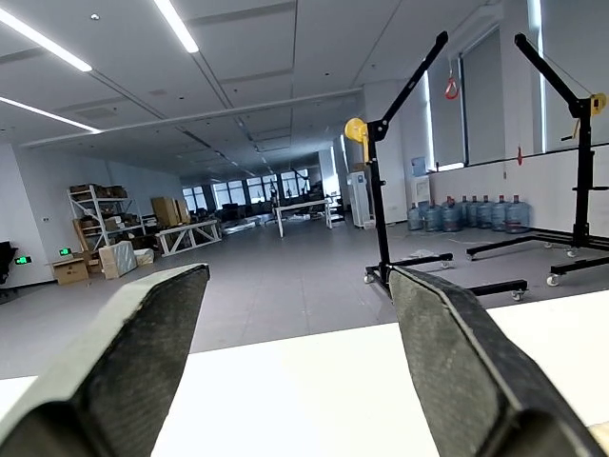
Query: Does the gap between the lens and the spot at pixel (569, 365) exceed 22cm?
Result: yes
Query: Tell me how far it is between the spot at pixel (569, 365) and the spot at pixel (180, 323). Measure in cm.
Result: roughly 38.8cm
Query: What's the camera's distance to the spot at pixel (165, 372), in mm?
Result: 70mm, roughly.
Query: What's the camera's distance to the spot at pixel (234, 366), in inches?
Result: About 15.7in.
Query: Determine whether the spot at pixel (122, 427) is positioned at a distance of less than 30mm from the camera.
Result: no
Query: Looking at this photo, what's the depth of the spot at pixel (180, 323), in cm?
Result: About 7.8cm from the camera.
